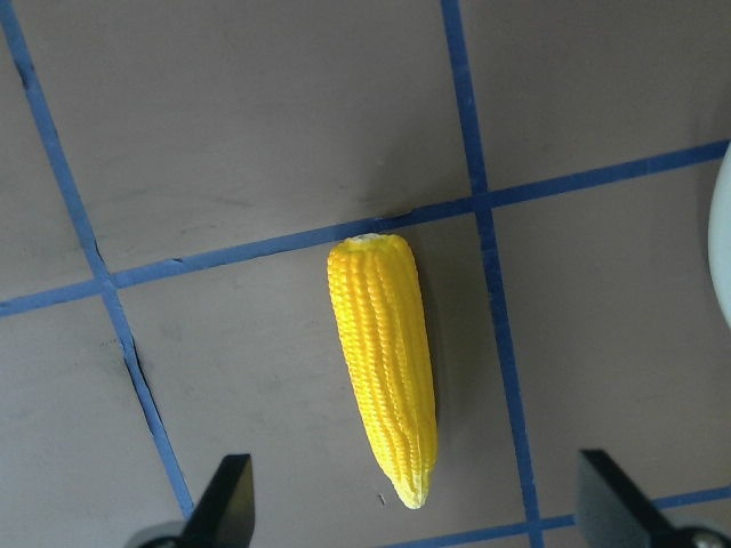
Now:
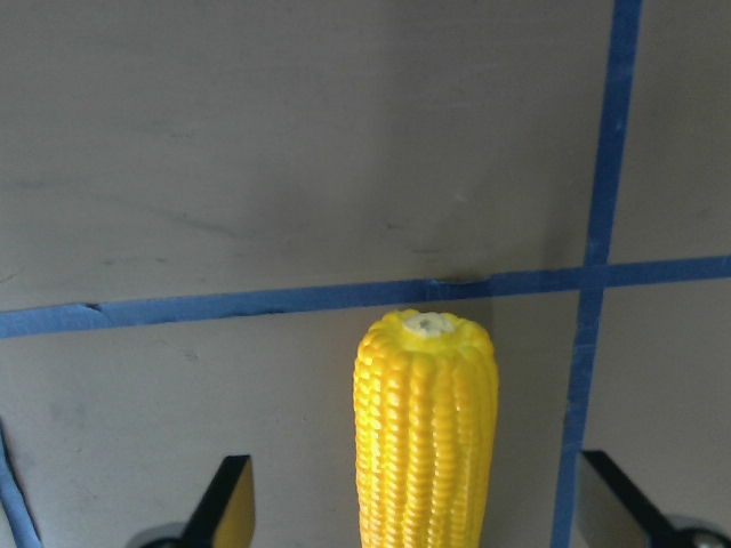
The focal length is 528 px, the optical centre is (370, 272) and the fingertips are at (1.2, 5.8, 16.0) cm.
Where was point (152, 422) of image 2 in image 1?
[220, 333]
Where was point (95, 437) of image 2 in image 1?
[187, 347]
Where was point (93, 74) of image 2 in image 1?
[162, 126]
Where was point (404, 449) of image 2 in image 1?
[356, 310]
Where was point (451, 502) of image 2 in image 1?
[394, 345]
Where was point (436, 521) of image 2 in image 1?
[387, 358]
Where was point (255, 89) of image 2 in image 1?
[250, 119]
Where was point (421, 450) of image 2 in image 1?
[365, 309]
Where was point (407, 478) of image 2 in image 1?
[362, 330]
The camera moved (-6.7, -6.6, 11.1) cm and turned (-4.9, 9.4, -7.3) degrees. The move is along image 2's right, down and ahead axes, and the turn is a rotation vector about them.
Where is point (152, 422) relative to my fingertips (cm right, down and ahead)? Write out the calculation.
Same point in image 1: (220, 333)
Lens distortion: small
Without the rotation = (220, 333) rotated by (4.9, -9.4, 7.3) degrees = (118, 264)
Parallax in y = 264 - 422 = -158 px
Pixels from centre = 264 - 272 = -8 px
Depth = (focal length × move down - pixels from centre × move ahead) / parallax = (528 × (-6.6) - (-8) × 11.1) / (-158) = (-3484.8 - (-88.8)) / (-158) = -3396 / (-158) = 21.5 cm
Right of the camera = (x - centre x) × depth / focal length = (152 - 370) × 21.5 / 528 = -8.9 cm
Down from the camera = (y - centre y) × depth / focal length = (422 - 272) × 21.5 / 528 = 6.1 cm
Offset = (right, down, depth) - fingertips = (-8.9, 6.1, 21.5) - (1.2, 5.8, 16.0) = (-10.1, 0.3, 5.5) cm
If I closed now, would that point be between the fingertips? no
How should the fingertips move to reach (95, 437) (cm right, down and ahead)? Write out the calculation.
Same point in image 1: (187, 347)
Lens distortion: small
Without the rotation = (187, 347) rotated by (4.9, -9.4, 7.3) degrees = (79, 274)
Parallax in y = 274 - 437 = -163 px
Pixels from centre = 274 - 272 = 2 px
Depth = (focal length × move down - pixels from centre × move ahead) / parallax = (528 × (-6.6) - 2 × 11.1) / (-163) = (-3484.8 - 22.2) / (-163) = -3507 / (-163) = 21.5 cm
Right of the camera = (x - centre x) × depth / focal length = (95 - 370) × 21.5 / 528 = -11.2 cm
Down from the camera = (y - centre y) × depth / focal length = (437 - 272) × 21.5 / 528 = 6.7 cm
Offset = (right, down, depth) - fingertips = (-11.2, 6.7, 21.5) - (1.2, 5.8, 16.0) = (-12.4, 0.9, 5.5) cm
If I closed now, would that point be between the fingertips? no
